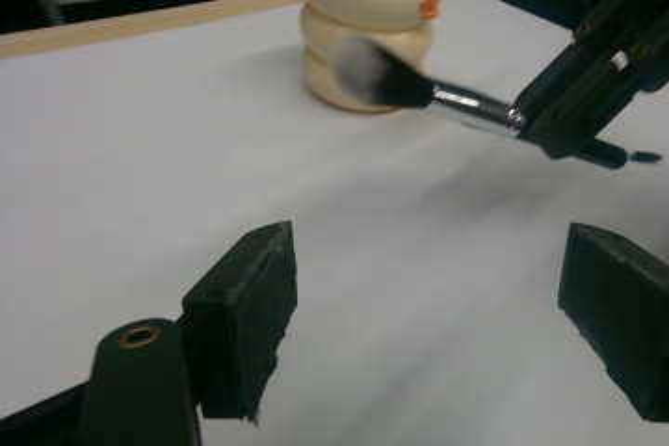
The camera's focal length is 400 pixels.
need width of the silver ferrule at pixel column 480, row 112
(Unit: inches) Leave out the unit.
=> 0.5
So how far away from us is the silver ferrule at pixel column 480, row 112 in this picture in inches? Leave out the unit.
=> 6.5
